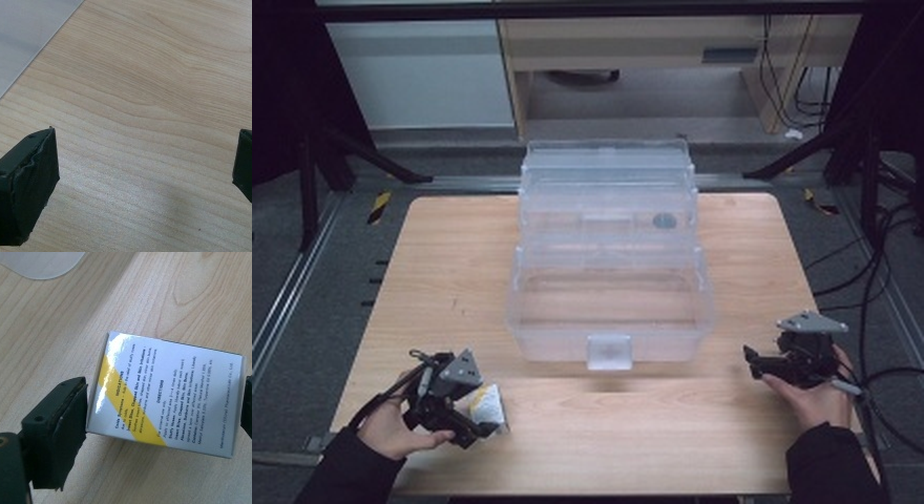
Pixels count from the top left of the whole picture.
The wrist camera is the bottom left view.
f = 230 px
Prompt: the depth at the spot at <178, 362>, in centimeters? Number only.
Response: 8.4

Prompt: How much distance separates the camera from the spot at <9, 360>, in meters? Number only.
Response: 0.149

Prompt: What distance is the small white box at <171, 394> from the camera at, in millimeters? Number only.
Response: 82

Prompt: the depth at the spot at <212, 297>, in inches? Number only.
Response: 6.0

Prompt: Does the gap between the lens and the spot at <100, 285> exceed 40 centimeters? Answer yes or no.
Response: no

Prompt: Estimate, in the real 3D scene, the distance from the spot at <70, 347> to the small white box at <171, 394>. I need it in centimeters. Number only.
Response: 8.8

